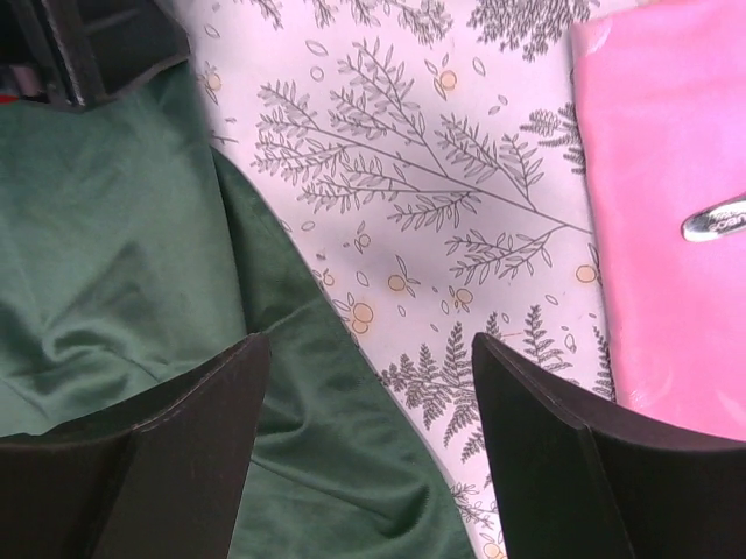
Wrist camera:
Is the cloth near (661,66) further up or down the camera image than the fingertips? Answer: The cloth near (661,66) is further up in the camera image.
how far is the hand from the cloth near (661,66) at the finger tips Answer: The fingertips are 15.7 centimeters from the cloth near (661,66).
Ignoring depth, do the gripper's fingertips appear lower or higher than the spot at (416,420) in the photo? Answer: In the photo, the gripper's fingertips appear higher than the spot at (416,420).
